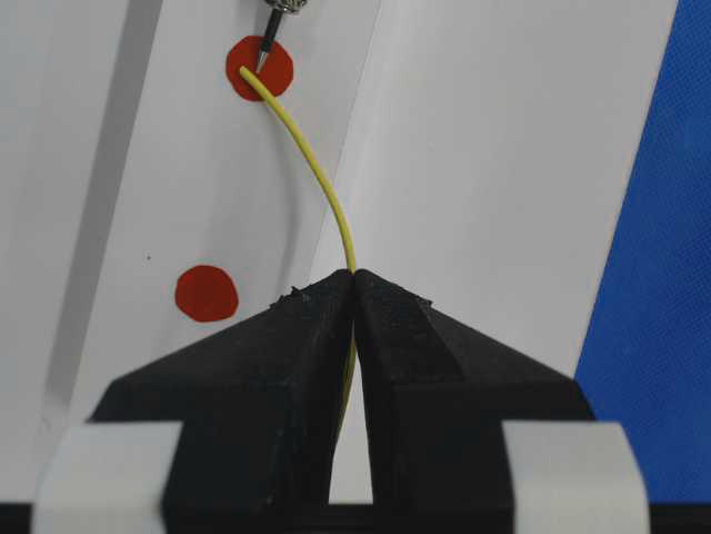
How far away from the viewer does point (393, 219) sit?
0.21 meters

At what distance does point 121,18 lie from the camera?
0.659 ft

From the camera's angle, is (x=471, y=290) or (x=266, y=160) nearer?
(x=266, y=160)

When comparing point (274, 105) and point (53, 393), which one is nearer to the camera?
point (274, 105)

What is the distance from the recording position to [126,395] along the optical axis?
0.07 m

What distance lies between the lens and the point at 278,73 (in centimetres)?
18.5

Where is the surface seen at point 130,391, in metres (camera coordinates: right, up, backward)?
(-0.022, -0.014, -0.075)

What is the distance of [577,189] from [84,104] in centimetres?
14.8

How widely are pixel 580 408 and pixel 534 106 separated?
156mm

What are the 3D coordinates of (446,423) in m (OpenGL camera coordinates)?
(0.010, -0.016, -0.072)

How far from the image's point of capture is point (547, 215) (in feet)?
0.71

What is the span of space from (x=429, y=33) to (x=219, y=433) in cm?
16.7

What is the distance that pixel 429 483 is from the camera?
6.5 cm

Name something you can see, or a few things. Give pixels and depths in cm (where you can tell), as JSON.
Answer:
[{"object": "solder", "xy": [321, 184]}, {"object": "soldering iron", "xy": [268, 46], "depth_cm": 18.0}]

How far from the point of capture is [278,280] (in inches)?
7.63

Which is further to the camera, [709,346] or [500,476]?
[709,346]

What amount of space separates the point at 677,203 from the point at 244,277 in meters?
0.14

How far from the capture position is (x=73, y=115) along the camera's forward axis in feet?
0.67
